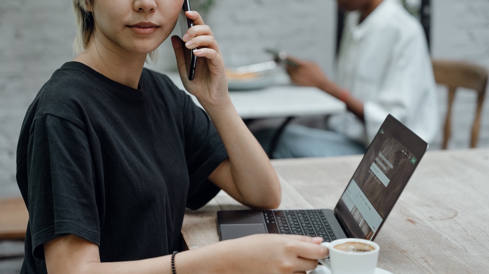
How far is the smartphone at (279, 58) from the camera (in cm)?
233.0
